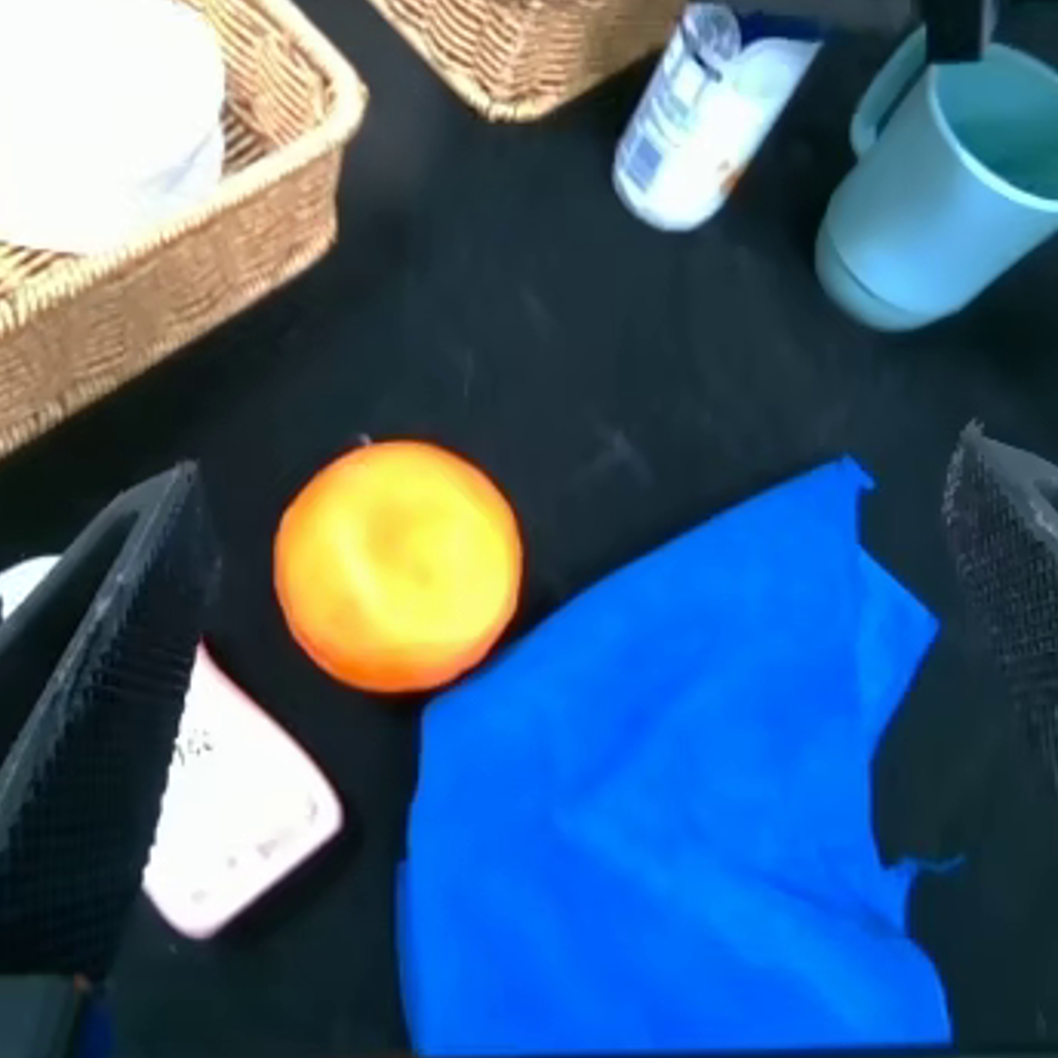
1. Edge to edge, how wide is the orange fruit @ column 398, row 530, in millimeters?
Around 74 mm, I'd say.
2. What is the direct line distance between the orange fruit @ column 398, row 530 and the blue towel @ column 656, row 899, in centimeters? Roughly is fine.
About 13 cm apart.
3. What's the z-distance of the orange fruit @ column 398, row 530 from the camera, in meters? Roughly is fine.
It's roughly 0.28 m from the lens.
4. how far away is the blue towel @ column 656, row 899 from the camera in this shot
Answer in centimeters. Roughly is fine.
It's roughly 28 cm from the lens.
